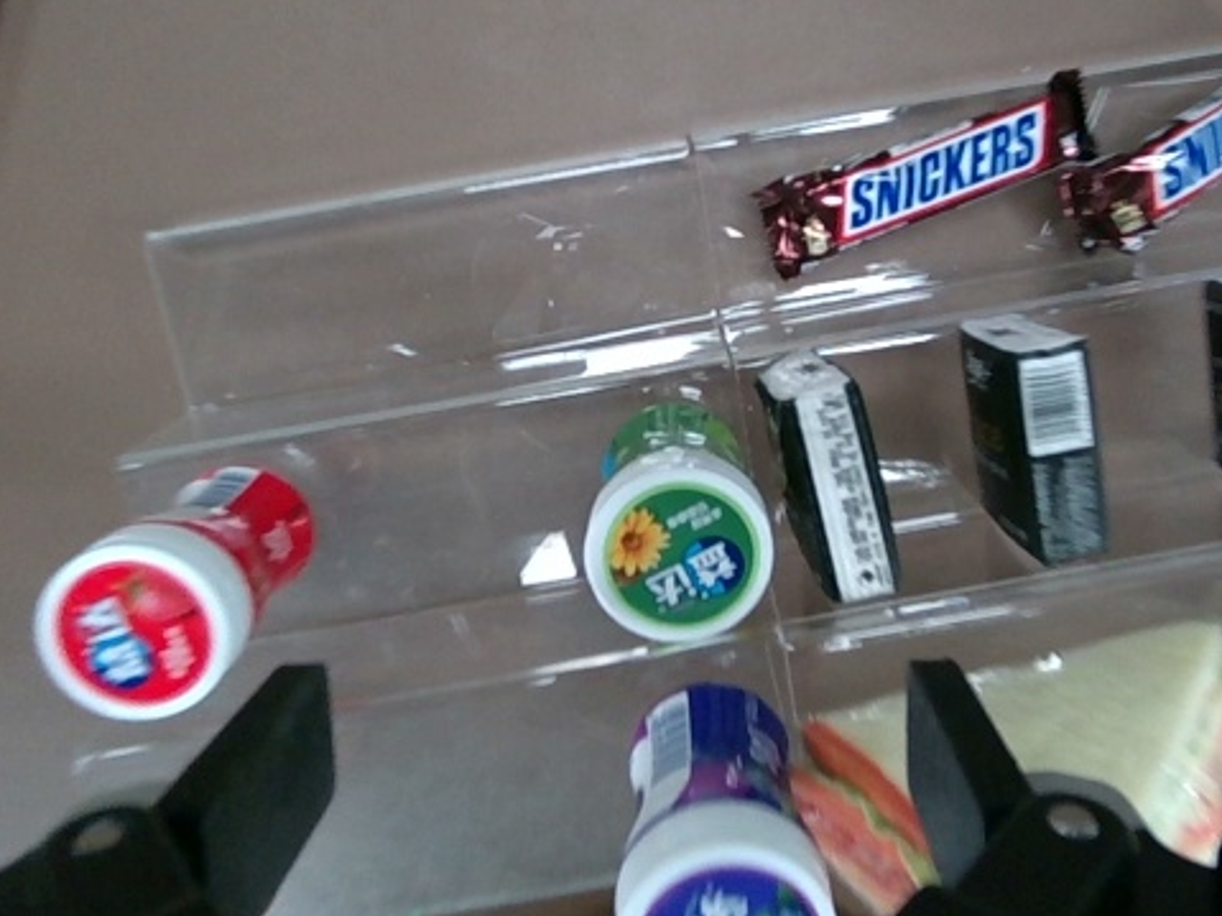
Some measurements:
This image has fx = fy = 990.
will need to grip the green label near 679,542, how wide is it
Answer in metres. 0.044 m
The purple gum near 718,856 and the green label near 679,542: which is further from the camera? The green label
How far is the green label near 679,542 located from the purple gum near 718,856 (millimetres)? 83 mm
